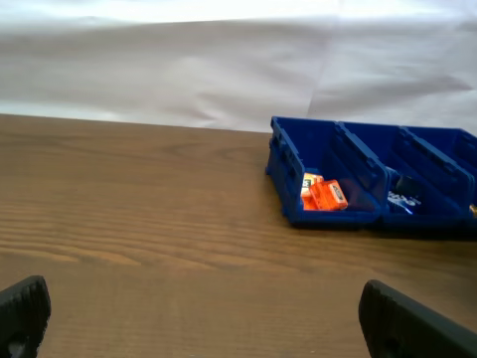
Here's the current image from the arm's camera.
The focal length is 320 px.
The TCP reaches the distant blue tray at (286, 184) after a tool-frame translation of 9.1 cm right, 10.9 cm down and 29.0 cm forward.
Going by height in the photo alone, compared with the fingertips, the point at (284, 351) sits lower.
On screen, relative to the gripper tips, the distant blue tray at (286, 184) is higher.
